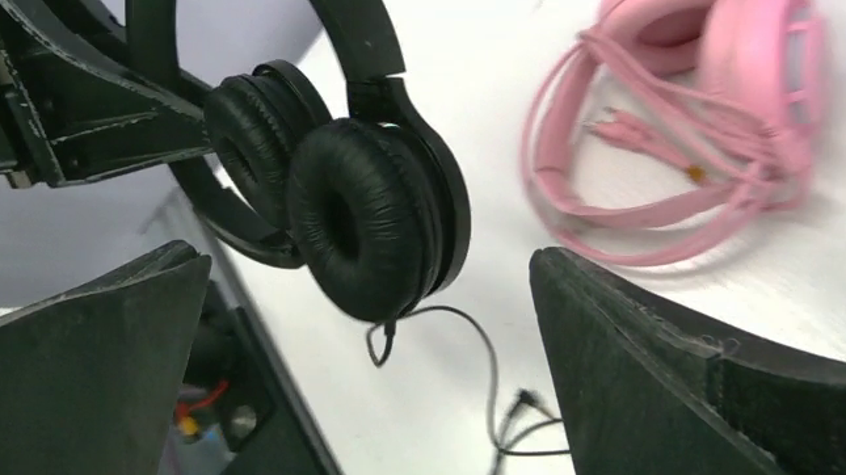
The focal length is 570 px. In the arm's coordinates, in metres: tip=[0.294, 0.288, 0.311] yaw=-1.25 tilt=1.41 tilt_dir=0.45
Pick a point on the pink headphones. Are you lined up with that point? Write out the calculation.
Pink headphones: pixel (694, 12)
Going straight down, the gripper lands at: (423, 279)
Offset right in the picture ≈ 0.086 m
Offset up in the picture ≈ 0.216 m
Picture right, in the arm's axes = (cos(yaw), sin(yaw)) = (cos(-1.25), sin(-1.25)) = (0.315, -0.949)
Picture up, in the arm's axes = (-sin(yaw), cos(yaw)) = (0.949, 0.315)
Move = offset right · picture right + offset up · picture up = 0.086 · (0.315, -0.949) + 0.216 · (0.949, 0.315) = (0.232, -0.014) m
New position = tip + move = (0.294, 0.288) + (0.232, -0.014) = (0.526, 0.274) m
Distance to move = √(0.232² + (-0.014)²) = 0.232 m
Lined up (within 0.02 m)? 0.232 ≥ 0.02, so no
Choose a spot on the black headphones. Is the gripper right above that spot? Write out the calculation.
Black headphones: pixel (350, 185)
Going straight down, the gripper lands at: (423, 279)
Offset right in the picture ≈ -0.013 m
Offset up in the picture ≈ 0.027 m
Picture right, in the arm's axes = (cos(yaw), sin(yaw)) = (cos(-1.25), sin(-1.25)) = (0.315, -0.949)
Picture up, in the arm's axes = (-sin(yaw), cos(yaw)) = (0.949, 0.315)
Move = offset right · picture right + offset up · picture up = -0.013 · (0.315, -0.949) + 0.027 · (0.949, 0.315) = (0.022, 0.021) m
New position = tip + move = (0.294, 0.288) + (0.022, 0.021) = (0.316, 0.309) m
Distance to move = √(0.022² + 0.021²) = 0.030 m
Lined up (within 0.02 m)? 0.030 ≥ 0.02, so no
